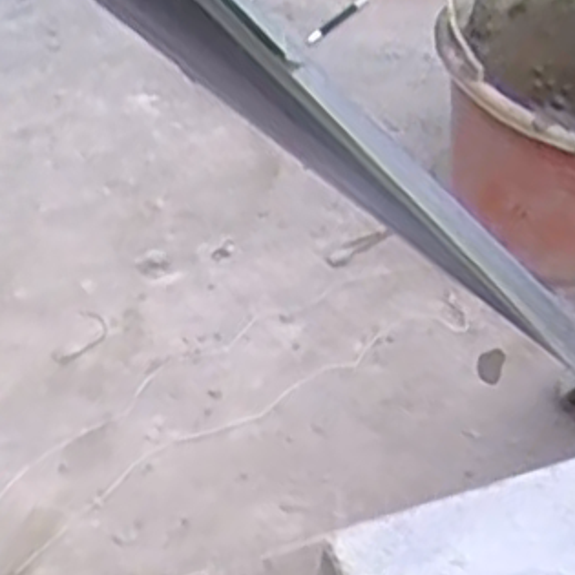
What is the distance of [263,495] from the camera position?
81.1cm

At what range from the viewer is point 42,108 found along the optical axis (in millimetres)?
1169

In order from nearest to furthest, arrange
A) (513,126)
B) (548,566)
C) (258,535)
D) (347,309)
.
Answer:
(548,566), (258,535), (513,126), (347,309)

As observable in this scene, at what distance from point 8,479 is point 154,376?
148 millimetres

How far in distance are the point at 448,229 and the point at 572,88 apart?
0.60 metres

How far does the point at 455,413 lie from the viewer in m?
0.89

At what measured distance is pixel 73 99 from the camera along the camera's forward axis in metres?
1.18

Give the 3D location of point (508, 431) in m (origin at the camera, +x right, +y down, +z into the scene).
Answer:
(0.178, 0.116, 0.877)

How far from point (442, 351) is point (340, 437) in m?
0.14

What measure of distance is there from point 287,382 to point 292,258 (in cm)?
16.1

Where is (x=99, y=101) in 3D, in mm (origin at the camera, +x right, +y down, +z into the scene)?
(-208, -206, 1184)

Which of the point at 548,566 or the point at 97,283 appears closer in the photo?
the point at 548,566

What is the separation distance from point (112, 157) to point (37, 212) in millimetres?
124

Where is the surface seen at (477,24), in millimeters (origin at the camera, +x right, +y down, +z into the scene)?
(183, -254, 1035)

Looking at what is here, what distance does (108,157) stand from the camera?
1106 mm

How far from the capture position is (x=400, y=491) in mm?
827

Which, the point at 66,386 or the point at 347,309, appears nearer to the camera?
the point at 66,386

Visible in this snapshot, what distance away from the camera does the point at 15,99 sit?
3.827ft

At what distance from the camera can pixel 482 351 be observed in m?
0.95

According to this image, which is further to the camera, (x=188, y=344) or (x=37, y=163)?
(x=37, y=163)

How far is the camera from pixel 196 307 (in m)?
0.95

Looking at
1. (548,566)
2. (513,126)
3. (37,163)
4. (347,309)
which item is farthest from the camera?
(37,163)

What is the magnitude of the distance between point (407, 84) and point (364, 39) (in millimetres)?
86
